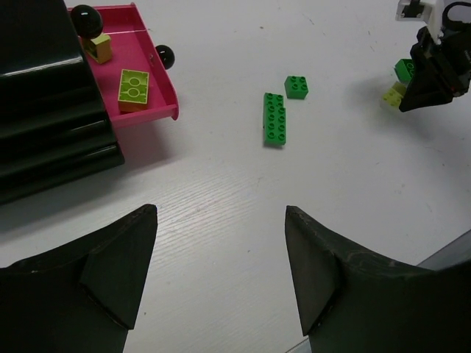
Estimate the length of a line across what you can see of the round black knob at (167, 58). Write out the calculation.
Actual size ≈ 2.8 cm
Edge pixels: (162, 45), (171, 66)
Size in the image = √((171 − 162)² + (66 − 45)²) = 23 px
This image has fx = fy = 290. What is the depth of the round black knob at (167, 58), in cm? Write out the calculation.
Depth = focal length × actual size ÷ size in the image = 290 × 2.8 ÷ 23 = 35.3 cm
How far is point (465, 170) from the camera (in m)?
0.49
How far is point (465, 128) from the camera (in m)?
0.53
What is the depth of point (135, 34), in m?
0.39
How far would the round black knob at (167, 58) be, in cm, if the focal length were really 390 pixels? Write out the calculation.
Depth = focal length × actual size ÷ size in the image = 390 × 2.8 ÷ 23 = 47.5 cm
